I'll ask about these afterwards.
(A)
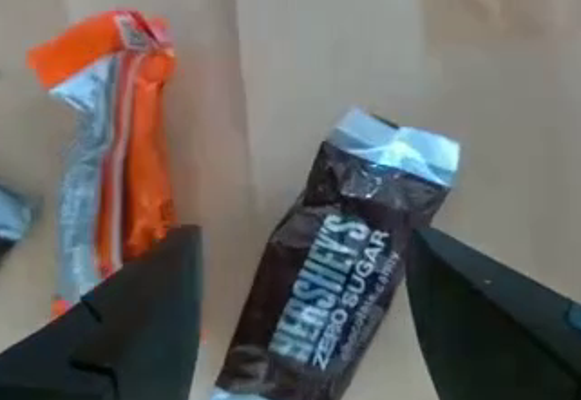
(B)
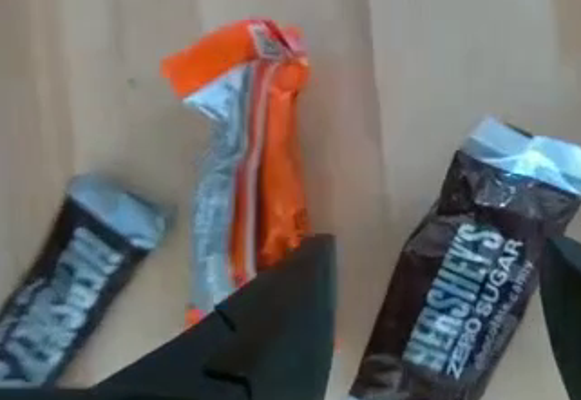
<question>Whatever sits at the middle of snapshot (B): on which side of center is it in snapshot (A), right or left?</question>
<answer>left</answer>
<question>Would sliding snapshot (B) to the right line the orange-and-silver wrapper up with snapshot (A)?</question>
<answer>no</answer>
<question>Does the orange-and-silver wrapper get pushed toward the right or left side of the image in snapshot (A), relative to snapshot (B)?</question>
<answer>left</answer>
